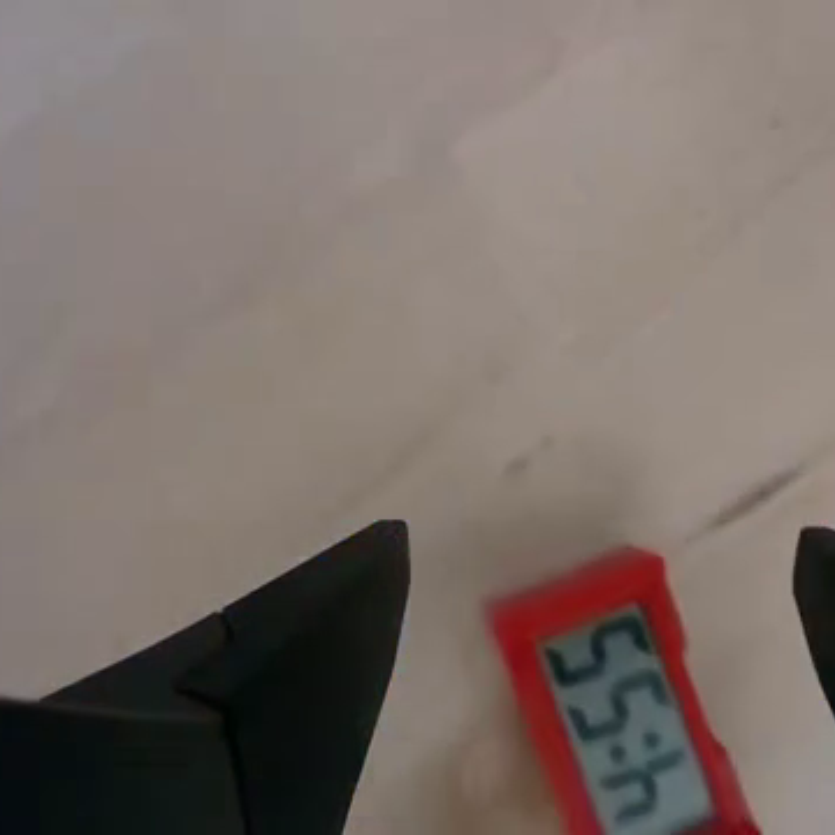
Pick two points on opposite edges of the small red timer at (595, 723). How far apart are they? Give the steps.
True size: about 3.2 cm
Edges: (534, 746), (693, 689)
Size in pixels = sqrt((693 - 534)^2 + (746 - 689)^2) = 169 px
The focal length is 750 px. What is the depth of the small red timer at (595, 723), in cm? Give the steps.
Depth = focal length * true size / size in pixels = 750 * 3.2 / 169 = 14.2 cm
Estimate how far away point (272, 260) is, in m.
0.144
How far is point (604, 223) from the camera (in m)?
0.157
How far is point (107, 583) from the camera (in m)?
0.136
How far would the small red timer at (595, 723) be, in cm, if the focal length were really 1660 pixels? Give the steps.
Depth = focal length * true size / size in pixels = 1660 * 3.2 / 169 = 31.4 cm
